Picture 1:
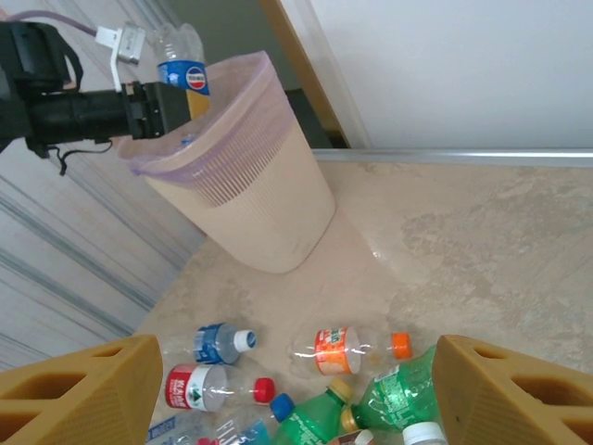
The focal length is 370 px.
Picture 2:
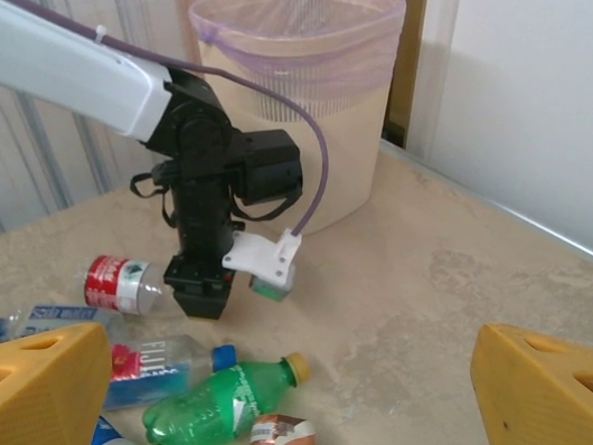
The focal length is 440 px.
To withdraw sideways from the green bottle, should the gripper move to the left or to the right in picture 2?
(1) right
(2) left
1
